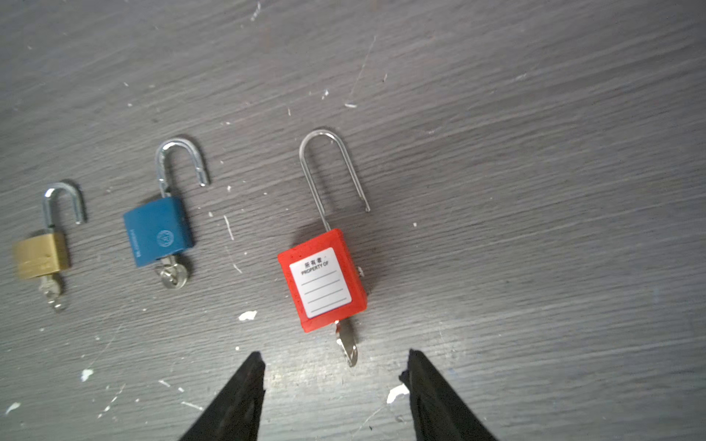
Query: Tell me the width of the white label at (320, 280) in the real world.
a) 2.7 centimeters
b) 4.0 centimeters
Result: a) 2.7 centimeters
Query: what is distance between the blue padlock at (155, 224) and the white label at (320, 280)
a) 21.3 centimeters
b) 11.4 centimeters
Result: b) 11.4 centimeters
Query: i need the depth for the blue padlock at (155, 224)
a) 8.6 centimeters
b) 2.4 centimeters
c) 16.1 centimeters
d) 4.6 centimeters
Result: c) 16.1 centimeters
